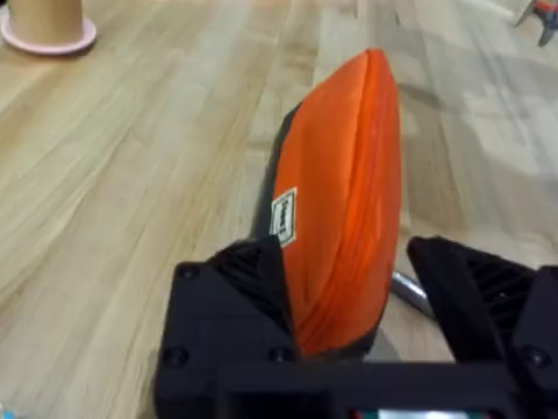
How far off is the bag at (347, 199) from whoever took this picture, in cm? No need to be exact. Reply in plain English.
The depth of the bag at (347, 199) is 19 cm.

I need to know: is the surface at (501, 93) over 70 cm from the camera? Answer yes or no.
no

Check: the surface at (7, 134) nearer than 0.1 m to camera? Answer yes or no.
no

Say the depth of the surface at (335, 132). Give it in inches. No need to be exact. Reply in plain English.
The range from the camera to the surface at (335, 132) is 9 in.

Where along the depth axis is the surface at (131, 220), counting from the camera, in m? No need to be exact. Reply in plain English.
The surface at (131, 220) sits 0.26 m from the camera.

